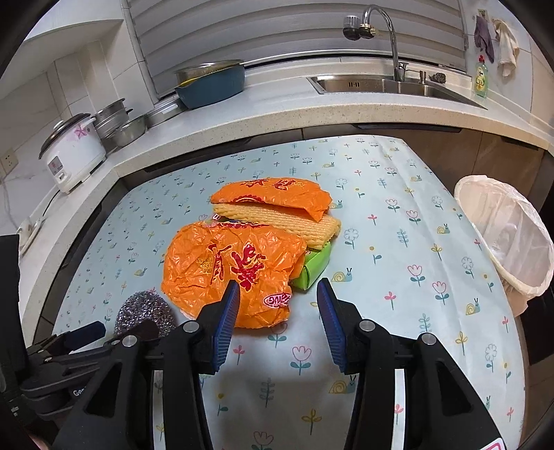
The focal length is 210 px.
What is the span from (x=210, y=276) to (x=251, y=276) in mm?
49

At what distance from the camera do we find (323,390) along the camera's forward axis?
125mm

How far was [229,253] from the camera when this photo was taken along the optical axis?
161mm

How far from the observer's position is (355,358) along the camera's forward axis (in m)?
0.064

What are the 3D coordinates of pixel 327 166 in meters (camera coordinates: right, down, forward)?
(0.077, -0.104, 0.319)

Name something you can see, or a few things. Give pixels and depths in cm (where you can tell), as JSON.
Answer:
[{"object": "rice cooker", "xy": [72, 152]}, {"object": "orange bag", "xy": [232, 263], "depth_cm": 15.6}, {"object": "white liner", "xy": [505, 239]}, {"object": "blue basin", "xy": [211, 83], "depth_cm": 56.0}, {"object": "scrubber", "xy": [143, 311], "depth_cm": 15.6}, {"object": "tap", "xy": [394, 51]}]

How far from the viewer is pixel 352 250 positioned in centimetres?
20.5

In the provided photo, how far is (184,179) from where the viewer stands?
40.6cm

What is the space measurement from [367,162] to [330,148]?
0.266 feet

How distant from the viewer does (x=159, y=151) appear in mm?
424

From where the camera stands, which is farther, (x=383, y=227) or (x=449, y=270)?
(x=383, y=227)

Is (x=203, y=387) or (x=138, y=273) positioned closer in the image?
(x=203, y=387)

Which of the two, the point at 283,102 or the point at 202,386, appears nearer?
the point at 202,386

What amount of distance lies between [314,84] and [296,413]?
2.392ft

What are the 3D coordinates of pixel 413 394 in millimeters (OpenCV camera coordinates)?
(48, 58, 49)

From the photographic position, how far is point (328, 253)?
0.613 feet

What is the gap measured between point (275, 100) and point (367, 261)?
1.454 feet

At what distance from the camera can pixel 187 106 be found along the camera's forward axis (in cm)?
66.0
